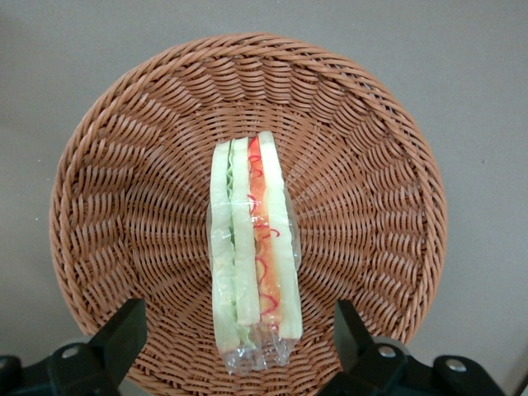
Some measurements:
Input: Starting at the middle of the photo, does the path to the reddish-brown wicker basket near <107, 206> head away from or towards the left border?
Output: towards
Input: If a hook dragged the reddish-brown wicker basket near <107, 206> horizontally until it lined up with the picture's centre, would it move left or right?
Output: right
